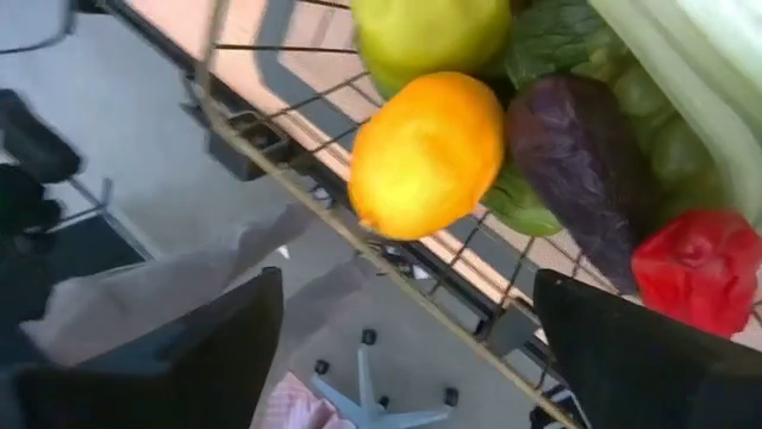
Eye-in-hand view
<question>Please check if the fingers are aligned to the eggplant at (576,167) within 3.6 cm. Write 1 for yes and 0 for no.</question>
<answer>0</answer>
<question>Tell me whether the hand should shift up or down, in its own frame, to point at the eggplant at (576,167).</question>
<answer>Up.</answer>
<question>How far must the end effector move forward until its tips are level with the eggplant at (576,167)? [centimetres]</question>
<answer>Roughly 3.3 cm.</answer>
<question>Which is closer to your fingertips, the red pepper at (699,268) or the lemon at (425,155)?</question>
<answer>The lemon.</answer>
